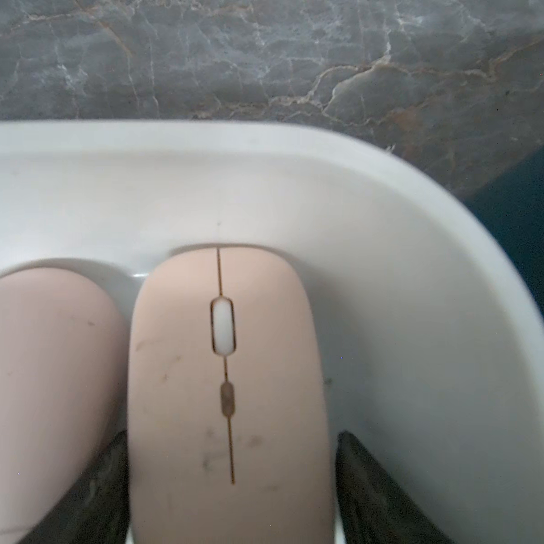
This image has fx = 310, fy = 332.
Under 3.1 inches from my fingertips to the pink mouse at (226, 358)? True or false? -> True.
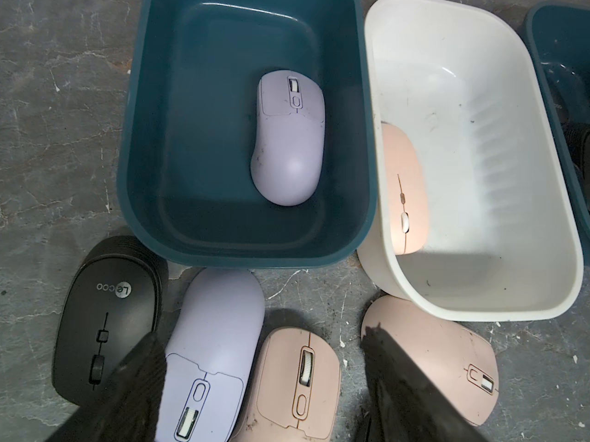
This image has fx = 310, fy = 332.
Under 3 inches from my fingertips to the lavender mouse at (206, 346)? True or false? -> False.
